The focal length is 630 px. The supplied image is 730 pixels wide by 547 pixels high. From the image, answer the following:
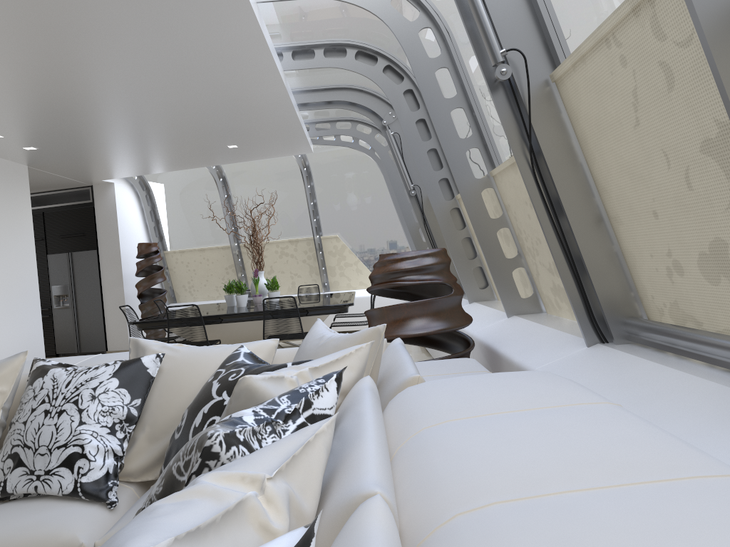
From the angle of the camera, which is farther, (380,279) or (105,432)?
(380,279)

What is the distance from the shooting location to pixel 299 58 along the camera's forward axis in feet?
19.5

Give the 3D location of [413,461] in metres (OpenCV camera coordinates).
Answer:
(0.09, 0.34, 1.15)

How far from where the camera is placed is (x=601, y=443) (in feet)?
3.40

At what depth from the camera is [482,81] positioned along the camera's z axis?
3967mm

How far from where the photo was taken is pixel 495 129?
409cm

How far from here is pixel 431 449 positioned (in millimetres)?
1153

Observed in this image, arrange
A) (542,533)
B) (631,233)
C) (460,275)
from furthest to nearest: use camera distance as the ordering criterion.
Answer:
(460,275)
(631,233)
(542,533)

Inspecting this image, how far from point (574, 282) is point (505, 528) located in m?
2.22

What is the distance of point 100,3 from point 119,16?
0.22m

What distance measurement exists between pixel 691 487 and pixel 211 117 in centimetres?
666

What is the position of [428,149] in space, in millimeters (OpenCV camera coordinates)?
(588, -1160, 5893)

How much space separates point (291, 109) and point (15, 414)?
5.08 m

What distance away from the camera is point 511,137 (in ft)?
9.27

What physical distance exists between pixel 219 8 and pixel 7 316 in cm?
561

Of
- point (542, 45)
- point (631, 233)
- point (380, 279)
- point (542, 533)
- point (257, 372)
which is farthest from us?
point (380, 279)

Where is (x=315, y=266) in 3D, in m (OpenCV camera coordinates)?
(-0.89, -0.12, 11.29)

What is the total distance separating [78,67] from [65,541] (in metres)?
4.17

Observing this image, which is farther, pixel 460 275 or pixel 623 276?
pixel 460 275

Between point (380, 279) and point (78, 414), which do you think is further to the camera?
point (380, 279)

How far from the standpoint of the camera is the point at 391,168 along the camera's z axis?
8.96m

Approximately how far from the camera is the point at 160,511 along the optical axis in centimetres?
80

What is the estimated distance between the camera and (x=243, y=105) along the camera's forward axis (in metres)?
6.49
